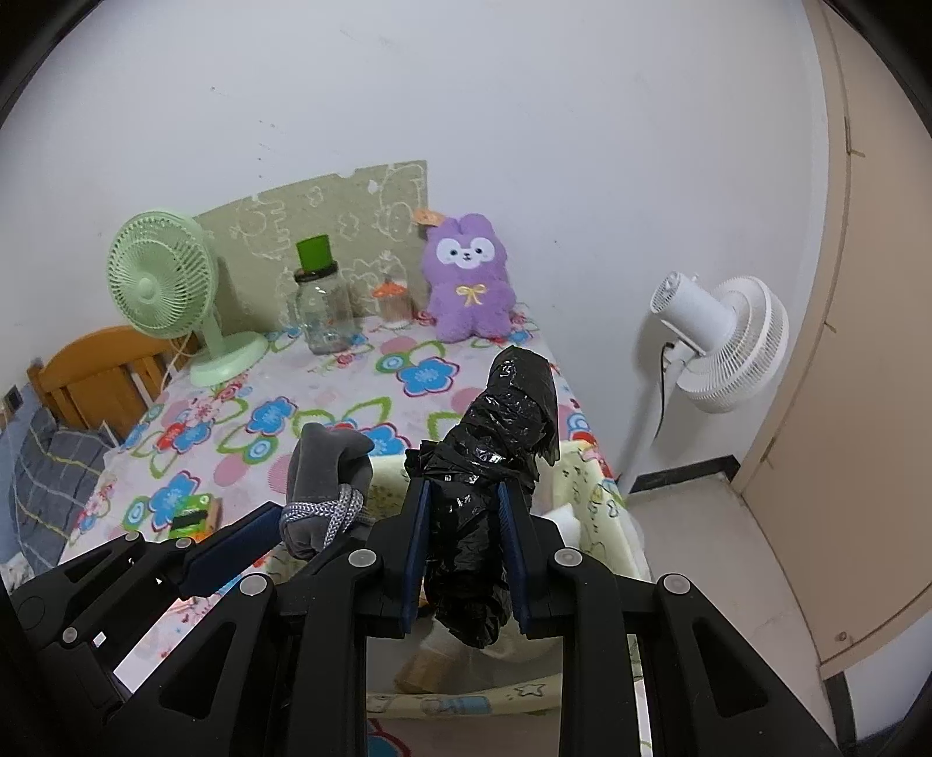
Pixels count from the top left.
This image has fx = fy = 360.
Query: Does a push to the right in the image carry the green fan @ (x=179, y=272) away from or toward the white floor fan @ (x=733, y=329)?
Result: Toward.
Query: If the image is split into two equal columns numbered 0 and 1 from the right, which holds the green fan @ (x=179, y=272), column 0 or column 1?
Result: Column 1.
Query: After img = np.flipud(img), which side of the white floor fan @ (x=733, y=329) is the purple plush rabbit on, left or right?
Result: Left.
